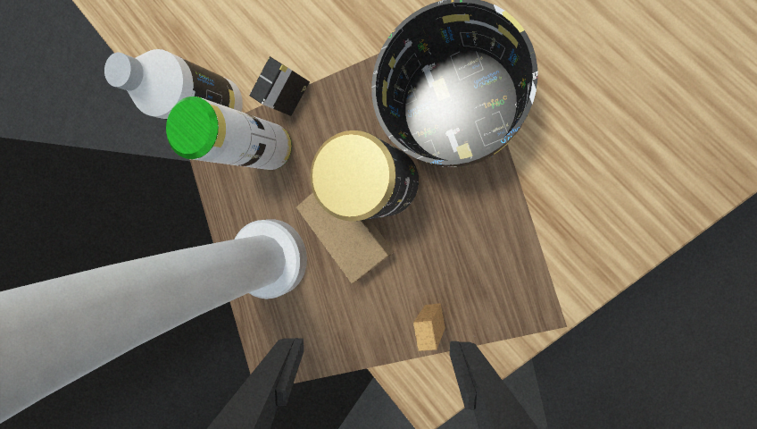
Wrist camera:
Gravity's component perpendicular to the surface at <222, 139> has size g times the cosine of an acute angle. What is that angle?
90°
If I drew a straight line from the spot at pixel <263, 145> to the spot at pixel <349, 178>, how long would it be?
126 millimetres
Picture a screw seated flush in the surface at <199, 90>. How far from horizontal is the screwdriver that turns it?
0°
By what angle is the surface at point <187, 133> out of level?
0°
